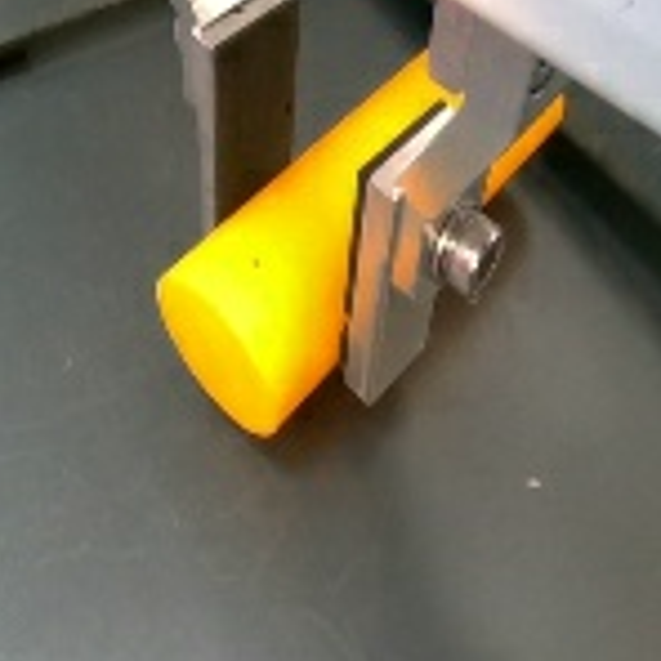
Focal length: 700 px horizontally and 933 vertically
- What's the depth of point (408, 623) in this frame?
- approximately 125 mm
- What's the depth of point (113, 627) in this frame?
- approximately 121 mm
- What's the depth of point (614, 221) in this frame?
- approximately 183 mm
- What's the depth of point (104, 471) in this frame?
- approximately 140 mm
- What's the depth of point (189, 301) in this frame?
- approximately 137 mm
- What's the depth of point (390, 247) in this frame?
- approximately 119 mm
